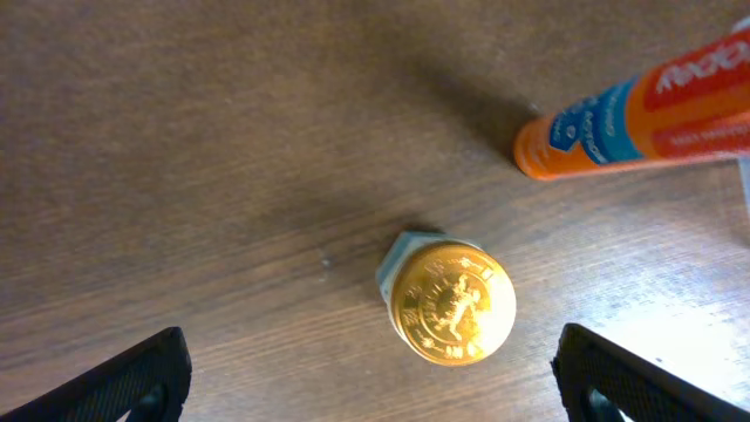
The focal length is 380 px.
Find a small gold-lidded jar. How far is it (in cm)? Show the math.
Position in the image: (447, 287)
Opposite edges: (410, 343), (481, 249)
Size in pixels = √((481 − 410)² + (343 − 249)²) = 118 px
Physical size ≈ 3.7 cm
Distance = focal length × physical size / size in pixels = 380 × 3.7 / 118 = 11.9 cm
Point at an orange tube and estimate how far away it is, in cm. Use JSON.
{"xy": [668, 118], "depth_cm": 9.0}
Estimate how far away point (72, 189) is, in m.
0.164
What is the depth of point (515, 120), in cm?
17.4
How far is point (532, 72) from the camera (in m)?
0.174
